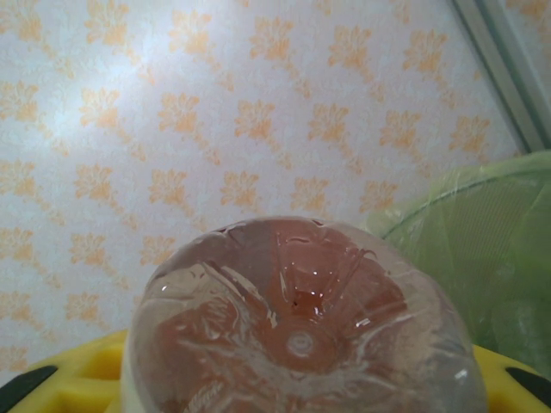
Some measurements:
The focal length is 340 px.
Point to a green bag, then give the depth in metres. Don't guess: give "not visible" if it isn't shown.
[495, 249], 0.376 m

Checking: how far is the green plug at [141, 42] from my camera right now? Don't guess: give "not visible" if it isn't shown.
not visible

